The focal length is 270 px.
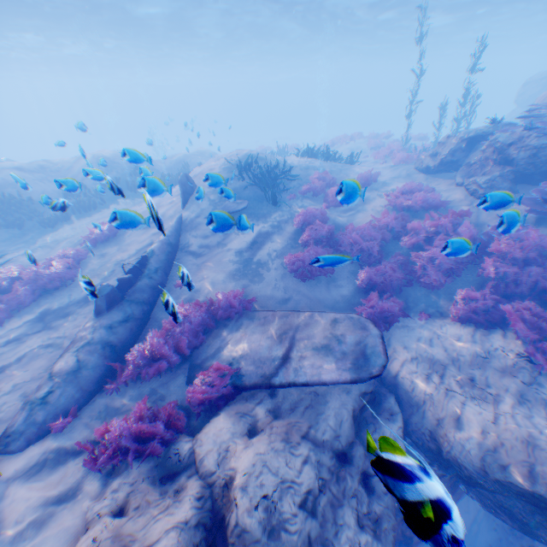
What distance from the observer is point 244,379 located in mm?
5645

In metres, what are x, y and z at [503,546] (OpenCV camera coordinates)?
(7.50, 8.89, 8.91)

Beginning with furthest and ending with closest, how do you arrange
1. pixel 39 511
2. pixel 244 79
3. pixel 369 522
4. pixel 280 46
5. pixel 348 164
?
pixel 244 79 > pixel 280 46 > pixel 348 164 > pixel 369 522 > pixel 39 511

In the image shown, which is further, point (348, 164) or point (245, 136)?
point (245, 136)

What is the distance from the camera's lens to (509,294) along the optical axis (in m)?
7.58

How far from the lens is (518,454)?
16.3ft

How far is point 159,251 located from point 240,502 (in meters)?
7.33

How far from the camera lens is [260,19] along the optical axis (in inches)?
1043

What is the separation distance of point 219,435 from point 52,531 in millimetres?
2400

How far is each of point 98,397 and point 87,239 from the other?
7.89m

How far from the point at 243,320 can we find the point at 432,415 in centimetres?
490

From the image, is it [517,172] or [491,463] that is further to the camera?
[517,172]

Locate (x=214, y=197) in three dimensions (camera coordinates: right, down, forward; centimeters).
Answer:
(-251, -328, 1172)

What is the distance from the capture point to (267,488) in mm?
4094

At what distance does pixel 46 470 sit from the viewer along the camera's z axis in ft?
14.6

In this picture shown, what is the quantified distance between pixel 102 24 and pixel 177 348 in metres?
34.4

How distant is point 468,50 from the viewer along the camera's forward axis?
48844mm

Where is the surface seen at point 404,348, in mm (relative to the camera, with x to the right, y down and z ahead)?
(3453, 1969, 7199)

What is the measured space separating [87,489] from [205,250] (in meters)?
6.91

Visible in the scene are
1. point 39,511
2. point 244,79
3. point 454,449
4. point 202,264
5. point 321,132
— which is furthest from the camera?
point 244,79

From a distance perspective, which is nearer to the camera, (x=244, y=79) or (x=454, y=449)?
(x=454, y=449)

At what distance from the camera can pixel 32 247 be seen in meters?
12.4

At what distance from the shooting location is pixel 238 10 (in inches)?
944
